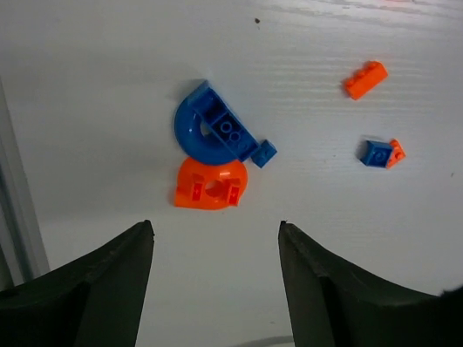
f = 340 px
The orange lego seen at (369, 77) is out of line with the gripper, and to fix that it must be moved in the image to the left.
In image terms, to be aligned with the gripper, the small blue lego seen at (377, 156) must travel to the left.
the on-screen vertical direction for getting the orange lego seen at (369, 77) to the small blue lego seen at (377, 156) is down
